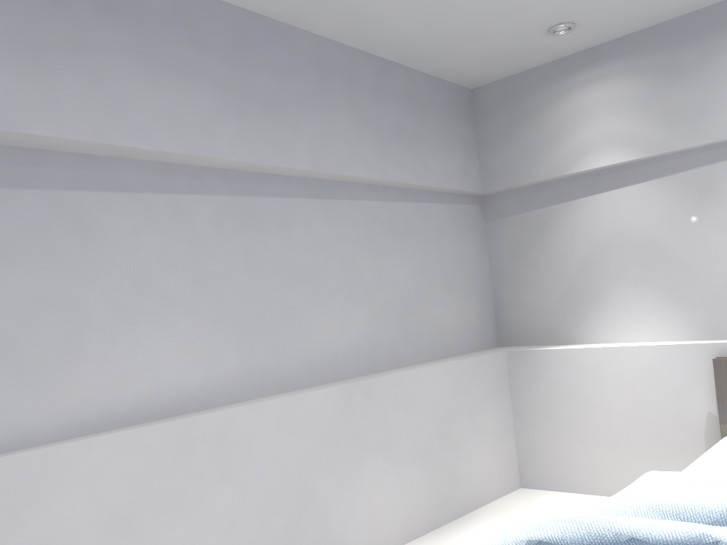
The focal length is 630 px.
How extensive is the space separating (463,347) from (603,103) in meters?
1.77

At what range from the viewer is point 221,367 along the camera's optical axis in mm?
2856

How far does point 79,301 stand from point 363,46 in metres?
2.11

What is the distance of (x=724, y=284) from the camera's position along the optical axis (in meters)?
3.52

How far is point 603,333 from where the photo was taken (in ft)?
13.1

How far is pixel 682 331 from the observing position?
3.68 meters

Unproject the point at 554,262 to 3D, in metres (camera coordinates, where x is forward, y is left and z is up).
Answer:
(4.22, -1.28, 0.07)

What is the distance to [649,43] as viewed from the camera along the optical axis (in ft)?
12.1

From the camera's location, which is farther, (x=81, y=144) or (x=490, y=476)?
(x=490, y=476)

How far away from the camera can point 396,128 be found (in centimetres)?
378

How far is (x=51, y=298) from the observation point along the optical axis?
2.36 metres

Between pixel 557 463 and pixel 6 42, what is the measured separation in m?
3.65

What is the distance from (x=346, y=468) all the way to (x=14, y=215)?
6.18 feet

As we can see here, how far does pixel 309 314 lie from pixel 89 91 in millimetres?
1479

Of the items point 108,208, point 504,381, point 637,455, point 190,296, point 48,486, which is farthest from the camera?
point 504,381

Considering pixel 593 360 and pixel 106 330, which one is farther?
pixel 593 360

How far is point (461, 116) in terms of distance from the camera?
14.3ft

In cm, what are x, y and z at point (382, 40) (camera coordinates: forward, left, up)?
(351, -10, 130)

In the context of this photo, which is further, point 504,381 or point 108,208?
point 504,381

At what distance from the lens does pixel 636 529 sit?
1.80m

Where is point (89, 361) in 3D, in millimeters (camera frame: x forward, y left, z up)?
(2433, 1060, -344)

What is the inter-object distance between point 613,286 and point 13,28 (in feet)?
11.2

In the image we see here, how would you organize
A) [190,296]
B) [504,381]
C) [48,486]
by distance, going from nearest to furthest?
[48,486], [190,296], [504,381]
